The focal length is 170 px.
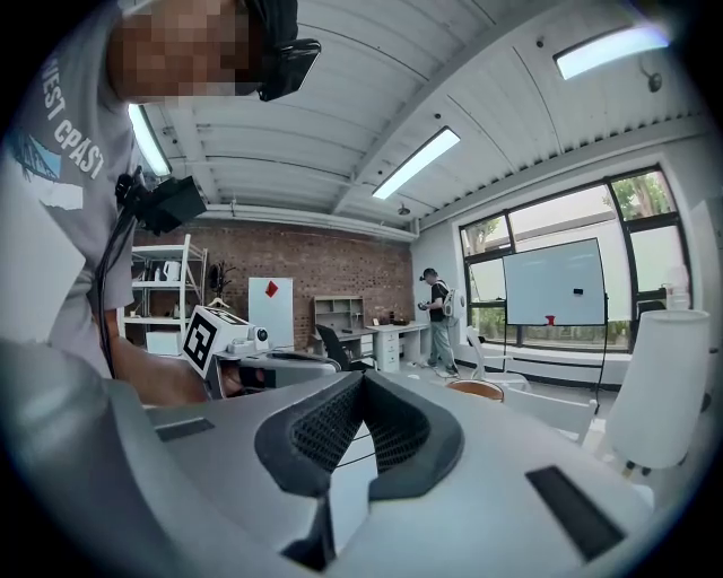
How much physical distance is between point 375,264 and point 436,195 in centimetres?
174.8

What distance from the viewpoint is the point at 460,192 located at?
96.50 inches

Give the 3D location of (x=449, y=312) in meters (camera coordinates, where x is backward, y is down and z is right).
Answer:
(-2.517, 0.390, 1.382)

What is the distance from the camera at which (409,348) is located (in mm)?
3342

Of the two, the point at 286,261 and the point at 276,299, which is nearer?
the point at 276,299

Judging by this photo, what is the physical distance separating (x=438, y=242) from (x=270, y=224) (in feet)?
10.523

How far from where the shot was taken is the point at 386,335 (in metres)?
2.821

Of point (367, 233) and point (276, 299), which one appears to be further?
point (367, 233)

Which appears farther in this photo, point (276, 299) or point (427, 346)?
point (427, 346)

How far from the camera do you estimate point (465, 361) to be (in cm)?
264.6

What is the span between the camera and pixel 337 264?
10.102 ft

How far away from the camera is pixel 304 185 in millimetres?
2281

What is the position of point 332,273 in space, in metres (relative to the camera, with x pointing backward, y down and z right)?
(-3.025, -0.250, -0.526)

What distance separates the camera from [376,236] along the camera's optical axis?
3558 millimetres

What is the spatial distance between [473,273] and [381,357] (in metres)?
2.311

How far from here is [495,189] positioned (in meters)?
2.050

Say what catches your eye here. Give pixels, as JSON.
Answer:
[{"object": "tall white cylinder", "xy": [668, 383]}]

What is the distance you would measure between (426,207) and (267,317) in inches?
128.90
